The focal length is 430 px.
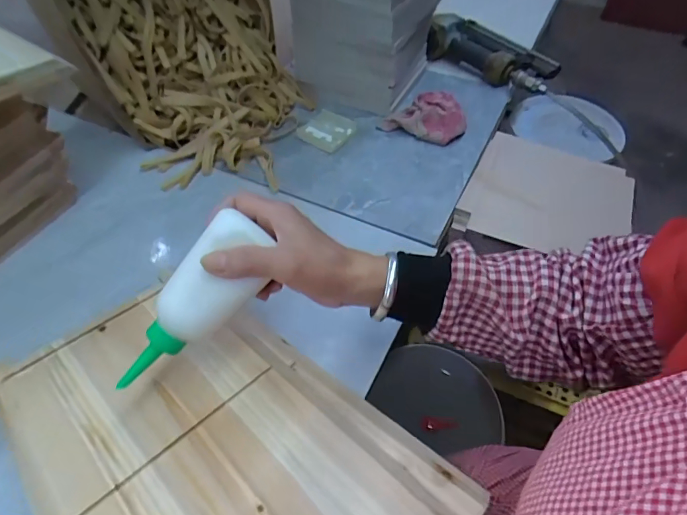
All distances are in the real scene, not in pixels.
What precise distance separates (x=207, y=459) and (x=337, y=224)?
320 mm

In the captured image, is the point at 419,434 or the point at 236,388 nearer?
the point at 236,388

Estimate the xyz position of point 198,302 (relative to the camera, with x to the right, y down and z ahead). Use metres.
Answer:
(-0.108, 0.034, 0.323)

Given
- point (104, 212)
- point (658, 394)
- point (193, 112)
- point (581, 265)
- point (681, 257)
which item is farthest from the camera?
point (193, 112)

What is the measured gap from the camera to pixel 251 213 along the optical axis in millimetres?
351

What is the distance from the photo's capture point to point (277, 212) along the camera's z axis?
350 millimetres

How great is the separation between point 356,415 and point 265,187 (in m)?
0.343

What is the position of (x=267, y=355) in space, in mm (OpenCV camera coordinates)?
(-73, 94, 416)

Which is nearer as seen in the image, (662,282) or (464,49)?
(662,282)

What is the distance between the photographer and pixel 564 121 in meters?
1.226

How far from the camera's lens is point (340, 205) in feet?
1.900

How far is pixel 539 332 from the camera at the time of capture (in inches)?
13.61

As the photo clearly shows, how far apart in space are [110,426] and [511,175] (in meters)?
0.572

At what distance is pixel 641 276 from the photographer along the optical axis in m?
0.286

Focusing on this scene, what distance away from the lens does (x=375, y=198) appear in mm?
583

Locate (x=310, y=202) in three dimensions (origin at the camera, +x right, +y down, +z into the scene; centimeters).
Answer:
(-4.5, -7.4, 58.8)

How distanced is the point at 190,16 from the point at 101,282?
0.434 meters

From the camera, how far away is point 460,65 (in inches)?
31.82

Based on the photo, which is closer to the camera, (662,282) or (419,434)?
(662,282)

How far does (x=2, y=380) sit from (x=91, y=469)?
0.125 metres

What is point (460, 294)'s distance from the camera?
1.119ft

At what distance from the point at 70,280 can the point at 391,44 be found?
0.531m

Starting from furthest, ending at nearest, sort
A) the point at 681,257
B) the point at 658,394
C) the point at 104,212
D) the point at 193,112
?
the point at 193,112 → the point at 104,212 → the point at 681,257 → the point at 658,394
